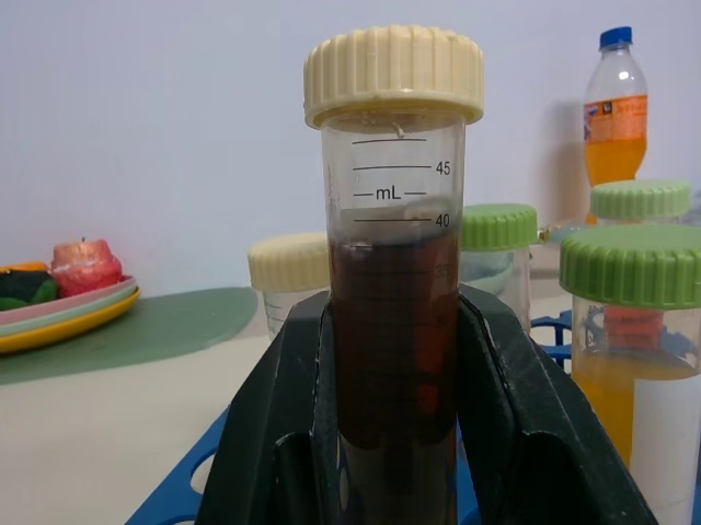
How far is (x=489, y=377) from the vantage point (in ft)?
0.215

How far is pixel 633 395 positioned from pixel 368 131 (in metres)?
0.084

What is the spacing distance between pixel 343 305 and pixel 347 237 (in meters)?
0.013

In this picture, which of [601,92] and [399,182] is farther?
[601,92]

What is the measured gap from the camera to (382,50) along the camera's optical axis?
6.7cm

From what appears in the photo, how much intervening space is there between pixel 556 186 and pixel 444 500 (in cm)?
60.1

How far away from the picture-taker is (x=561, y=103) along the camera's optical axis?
1.913 feet

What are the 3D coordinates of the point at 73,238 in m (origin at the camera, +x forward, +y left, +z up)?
(0.580, 0.369, 0.032)

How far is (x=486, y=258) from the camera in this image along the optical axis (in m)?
0.147

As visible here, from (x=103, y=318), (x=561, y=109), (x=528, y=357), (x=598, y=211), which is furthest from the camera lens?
(x=561, y=109)

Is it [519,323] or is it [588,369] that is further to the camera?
[588,369]

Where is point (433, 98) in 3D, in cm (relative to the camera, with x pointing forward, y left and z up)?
(6.9, -1.3, 2.6)

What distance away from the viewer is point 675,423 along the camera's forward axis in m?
0.097

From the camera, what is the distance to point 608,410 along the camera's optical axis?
0.104 metres

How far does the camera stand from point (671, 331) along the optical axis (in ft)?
0.299

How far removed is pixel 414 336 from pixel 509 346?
16 millimetres

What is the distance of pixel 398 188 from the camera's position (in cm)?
7.5

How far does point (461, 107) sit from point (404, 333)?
40 millimetres

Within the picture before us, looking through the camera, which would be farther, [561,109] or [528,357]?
[561,109]

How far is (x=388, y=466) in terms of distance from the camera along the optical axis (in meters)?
0.083

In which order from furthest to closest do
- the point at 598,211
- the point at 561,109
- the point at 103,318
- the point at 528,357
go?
the point at 561,109
the point at 103,318
the point at 598,211
the point at 528,357

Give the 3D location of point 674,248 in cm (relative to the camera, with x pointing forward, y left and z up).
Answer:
(8.8, -6.4, 0.3)

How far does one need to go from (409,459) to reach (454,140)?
0.060 m
